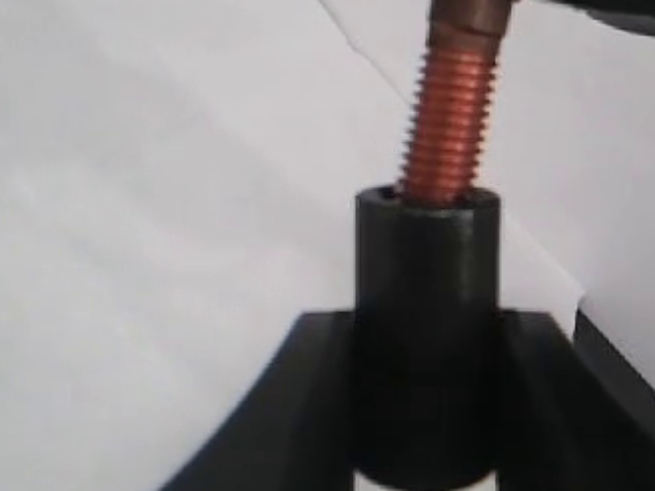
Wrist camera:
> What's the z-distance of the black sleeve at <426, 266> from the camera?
108 millimeters
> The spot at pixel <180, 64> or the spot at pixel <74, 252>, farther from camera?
the spot at pixel <180, 64>
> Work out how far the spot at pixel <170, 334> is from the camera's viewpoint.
451 millimeters
